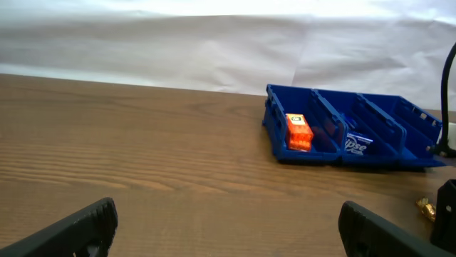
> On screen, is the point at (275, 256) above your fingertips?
No.
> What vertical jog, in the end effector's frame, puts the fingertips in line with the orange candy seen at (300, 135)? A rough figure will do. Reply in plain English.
The gripper should go 115 mm down.
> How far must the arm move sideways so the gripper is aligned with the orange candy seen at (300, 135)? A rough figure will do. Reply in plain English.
Looks like 116 mm to the right.
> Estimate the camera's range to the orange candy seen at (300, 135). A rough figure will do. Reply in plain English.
About 402 mm.
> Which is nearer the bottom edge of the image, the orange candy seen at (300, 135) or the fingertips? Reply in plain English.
The fingertips are nearer the bottom of the image than the orange candy seen at (300, 135).
